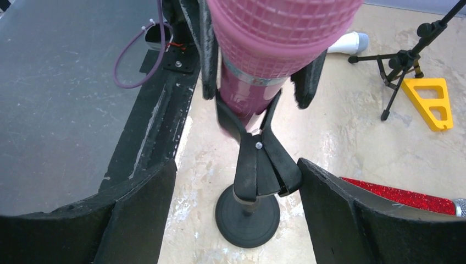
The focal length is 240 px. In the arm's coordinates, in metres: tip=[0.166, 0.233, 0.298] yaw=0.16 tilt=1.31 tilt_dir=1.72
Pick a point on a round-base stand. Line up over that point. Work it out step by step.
Round-base stand: at (248, 223)
Going straight down, the gripper lands at: (234, 177)
Error right in the picture ≈ 0.030 m
Error up in the picture ≈ 0.011 m, ignoring height (the point only appears below the landing spot because of the viewpoint)
Picture right, in the arm's axes = (cos(yaw), sin(yaw)) = (cos(0.16), sin(0.16)) = (0.987, 0.159)
Picture up, in the arm's axes = (-sin(yaw), cos(yaw)) = (-0.159, 0.987)
Move = error right × picture right + error up × picture up = 0.030 × (0.987, 0.159) + 0.011 × (-0.159, 0.987) = (0.028, 0.016) m
Goal = tip + move = (0.166, 0.233) + (0.028, 0.016) = (0.194, 0.249) m
Distance to move = √(0.028² + 0.016²) = 0.032 m
Already lined up (within 0.02 m)? 0.032 ≥ 0.02, so no
